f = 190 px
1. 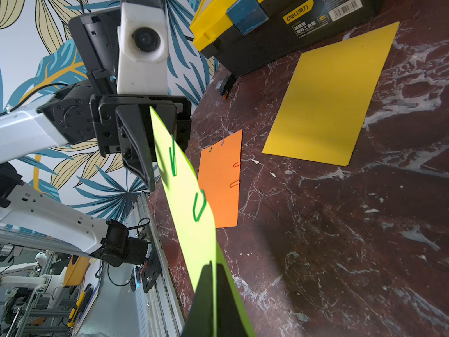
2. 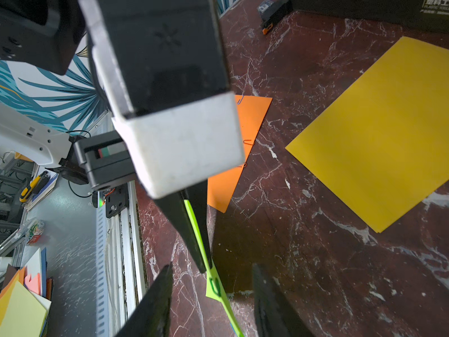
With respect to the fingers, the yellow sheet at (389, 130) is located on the right.
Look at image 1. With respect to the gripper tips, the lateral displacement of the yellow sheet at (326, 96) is 7 in right.
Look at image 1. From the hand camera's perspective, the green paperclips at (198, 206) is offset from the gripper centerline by 1 in up.
